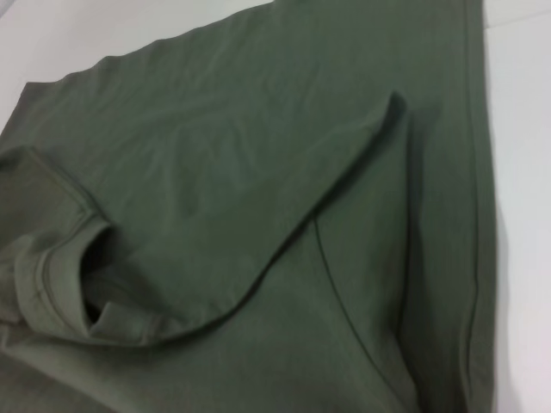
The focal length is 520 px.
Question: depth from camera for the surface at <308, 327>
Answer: 25.0 cm

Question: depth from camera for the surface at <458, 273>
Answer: 23.3 cm

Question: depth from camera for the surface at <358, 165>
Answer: 30.1 cm

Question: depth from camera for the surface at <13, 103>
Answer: 66.8 cm

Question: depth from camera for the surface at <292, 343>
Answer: 24.9 cm

